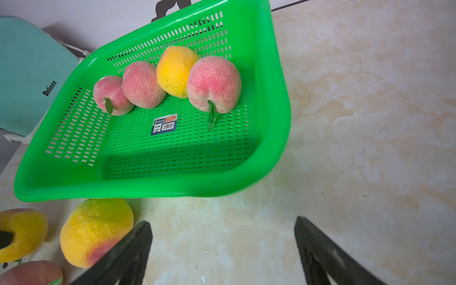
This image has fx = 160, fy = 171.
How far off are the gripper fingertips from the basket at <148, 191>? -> 8.7 cm from the fingertips.
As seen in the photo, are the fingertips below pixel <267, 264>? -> No.
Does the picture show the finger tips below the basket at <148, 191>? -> Yes.
